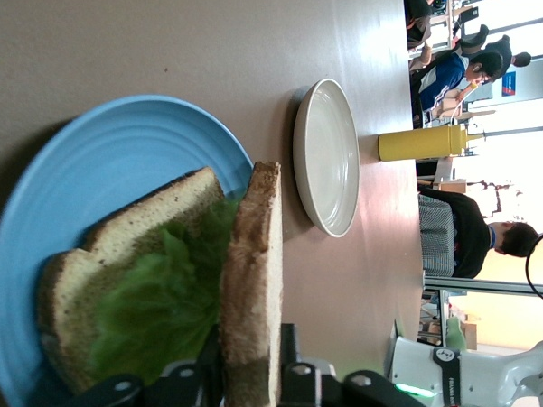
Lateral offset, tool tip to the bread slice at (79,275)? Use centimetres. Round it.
About 8 cm to the left.
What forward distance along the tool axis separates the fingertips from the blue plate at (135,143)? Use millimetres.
47 mm or so.
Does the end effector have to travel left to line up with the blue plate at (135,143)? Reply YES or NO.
YES
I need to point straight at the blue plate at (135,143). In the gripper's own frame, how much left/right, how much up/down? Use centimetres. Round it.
It's 7 cm to the left and 10 cm up in the gripper's frame.
